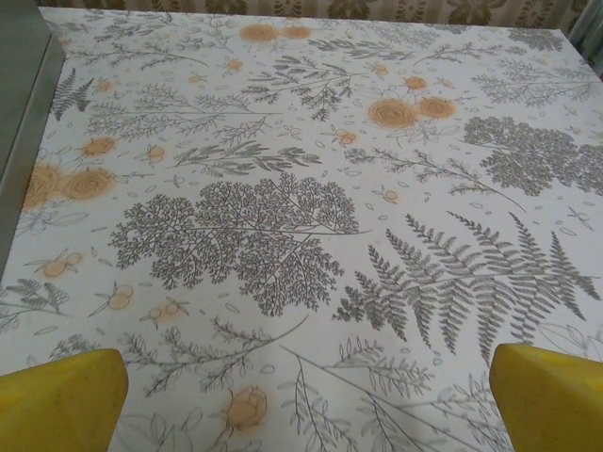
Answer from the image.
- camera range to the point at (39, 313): 0.198 m
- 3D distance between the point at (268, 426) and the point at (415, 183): 0.184 m
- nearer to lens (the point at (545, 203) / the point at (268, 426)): The point at (268, 426)
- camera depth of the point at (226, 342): 0.192 m
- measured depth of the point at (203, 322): 0.198 m
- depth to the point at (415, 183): 0.265 m
